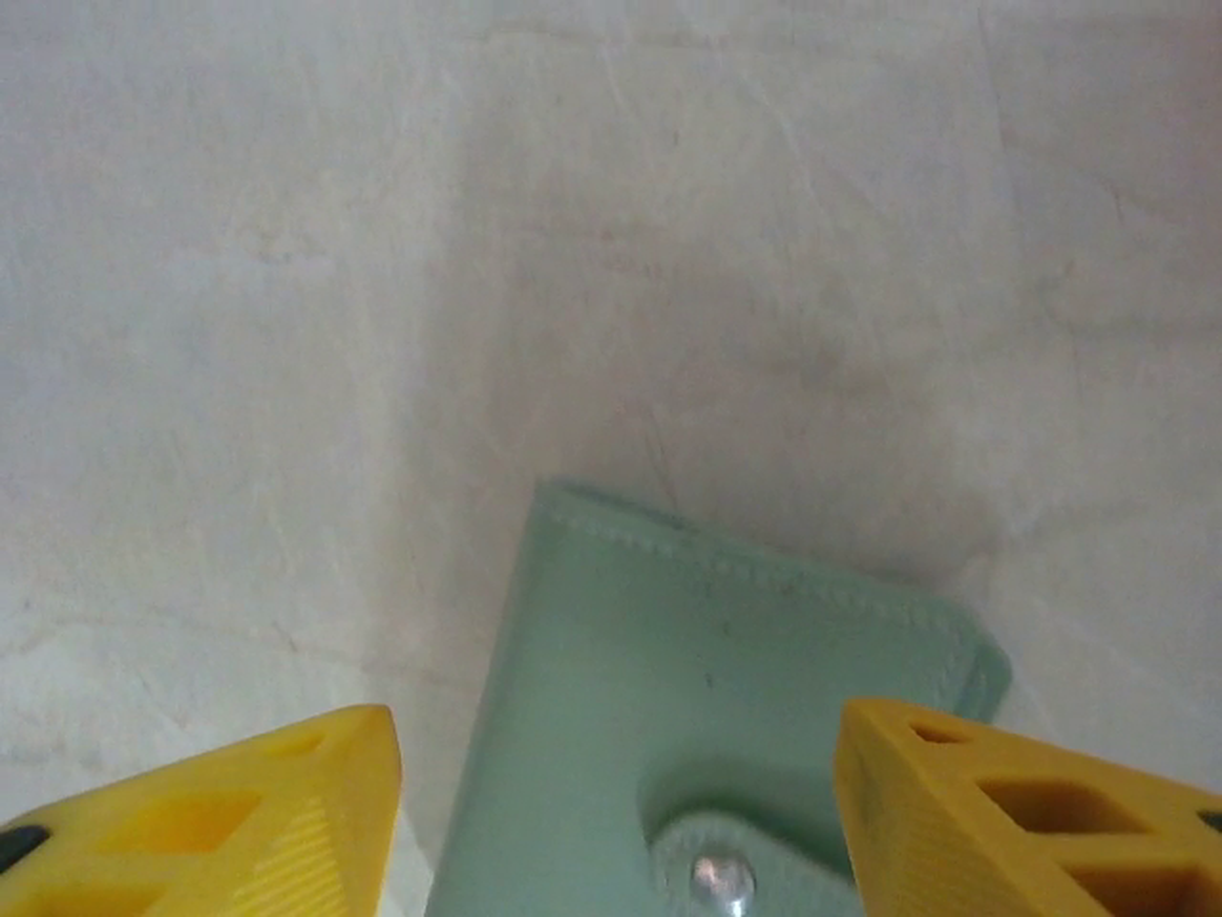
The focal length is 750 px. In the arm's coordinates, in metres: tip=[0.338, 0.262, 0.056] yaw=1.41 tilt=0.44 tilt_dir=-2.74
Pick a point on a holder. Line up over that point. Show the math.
Holder: pixel (650, 747)
Spot straight below the gripper: (657, 662)
Offset right in the picture ≈ 0.000 m
Offset up in the picture ≈ -0.012 m
Picture right, in the arm's axes = (cos(yaw), sin(yaw)) = (cos(1.41), sin(1.41)) = (0.160, 0.987)
Picture up, in the arm's axes = (-sin(yaw), cos(yaw)) = (-0.987, 0.160)
Move = offset right × picture right + offset up × picture up = 0.000 × (0.160, 0.987) + (-0.012) × (-0.987, 0.160) = (0.012, -0.002) m
Goal = tip + move = (0.338, 0.262) + (0.012, -0.002) = (0.350, 0.260) m
Distance to move = √(0.012² + (-0.002)²) = 0.012 m
Lined up to begin with (within 0.02 m)? 0.012 < 0.02, so yes
